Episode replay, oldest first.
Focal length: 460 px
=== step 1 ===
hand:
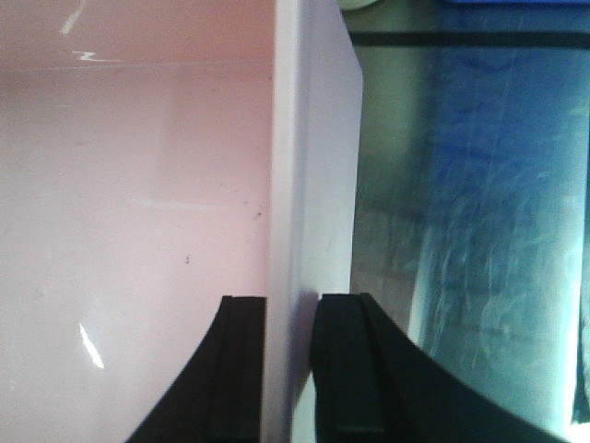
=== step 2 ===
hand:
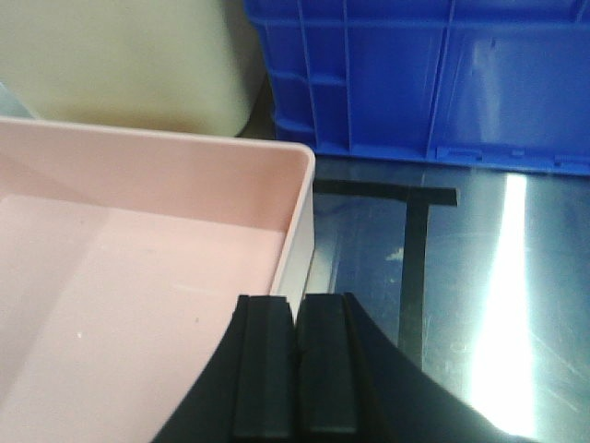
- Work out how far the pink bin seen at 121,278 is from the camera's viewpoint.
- From the viewpoint of this photo, the pink bin seen at 121,278 is 35.5 cm away.
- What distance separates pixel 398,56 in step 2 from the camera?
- Pixel 398,56 in step 2 sits 31.8 cm from the camera.
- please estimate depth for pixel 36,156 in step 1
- The depth of pixel 36,156 in step 1 is 22.1 cm.
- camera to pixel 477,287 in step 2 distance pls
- From the lens, pixel 477,287 in step 2 is about 32.8 cm away.
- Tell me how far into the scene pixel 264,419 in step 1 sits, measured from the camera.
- Along the camera's viewing axis, pixel 264,419 in step 1 is 7.4 cm out.
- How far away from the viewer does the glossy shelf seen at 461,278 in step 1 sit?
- Looking through the camera, the glossy shelf seen at 461,278 in step 1 is about 31.1 cm away.
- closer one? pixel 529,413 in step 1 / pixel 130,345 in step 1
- Of pixel 529,413 in step 1 and pixel 130,345 in step 1, the shallower in depth is pixel 130,345 in step 1.
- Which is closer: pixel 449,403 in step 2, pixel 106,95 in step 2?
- Of pixel 449,403 in step 2 and pixel 106,95 in step 2, the camera is closer to pixel 449,403 in step 2.
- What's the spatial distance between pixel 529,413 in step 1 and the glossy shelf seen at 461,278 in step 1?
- distance from pixel 529,413 in step 1 to the glossy shelf seen at 461,278 in step 1 is roughly 9.0 cm
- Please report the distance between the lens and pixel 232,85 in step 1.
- Measured from the camera, pixel 232,85 in step 1 is 19.7 cm away.
